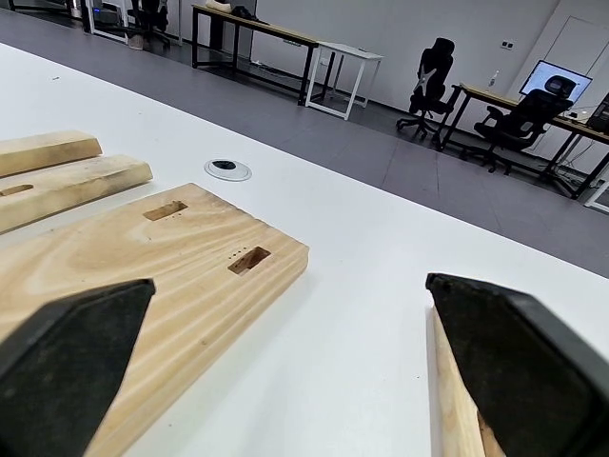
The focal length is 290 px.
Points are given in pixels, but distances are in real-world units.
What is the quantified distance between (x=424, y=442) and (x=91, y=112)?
536 millimetres

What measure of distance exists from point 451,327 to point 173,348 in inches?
4.98

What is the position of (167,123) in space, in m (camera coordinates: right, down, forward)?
(-0.200, -0.189, 0.430)

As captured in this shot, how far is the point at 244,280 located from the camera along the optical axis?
0.624 feet

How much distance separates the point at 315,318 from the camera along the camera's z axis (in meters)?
0.213

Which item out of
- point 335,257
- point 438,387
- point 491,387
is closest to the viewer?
point 491,387

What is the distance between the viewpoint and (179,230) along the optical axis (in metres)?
0.210

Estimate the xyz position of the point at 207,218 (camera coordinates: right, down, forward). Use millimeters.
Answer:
(-76, -26, 230)

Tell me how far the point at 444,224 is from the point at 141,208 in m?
0.343

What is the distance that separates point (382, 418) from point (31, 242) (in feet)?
0.774

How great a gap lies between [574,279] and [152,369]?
46.0 cm

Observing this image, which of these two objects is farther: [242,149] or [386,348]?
[242,149]

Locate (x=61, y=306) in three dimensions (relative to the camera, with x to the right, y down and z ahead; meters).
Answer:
(-0.053, 0.012, 0.063)

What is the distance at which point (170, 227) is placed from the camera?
0.212 meters

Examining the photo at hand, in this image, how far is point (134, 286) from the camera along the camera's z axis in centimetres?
8.5

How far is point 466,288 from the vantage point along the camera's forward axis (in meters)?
0.078

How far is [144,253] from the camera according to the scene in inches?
7.35

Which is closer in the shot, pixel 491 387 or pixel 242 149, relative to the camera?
pixel 491 387

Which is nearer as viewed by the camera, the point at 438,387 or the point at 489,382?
the point at 489,382

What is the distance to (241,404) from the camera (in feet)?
0.520

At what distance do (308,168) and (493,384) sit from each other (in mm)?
377

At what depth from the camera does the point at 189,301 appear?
0.167m

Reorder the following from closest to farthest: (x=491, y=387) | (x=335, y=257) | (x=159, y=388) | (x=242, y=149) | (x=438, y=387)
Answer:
(x=491, y=387), (x=159, y=388), (x=438, y=387), (x=335, y=257), (x=242, y=149)
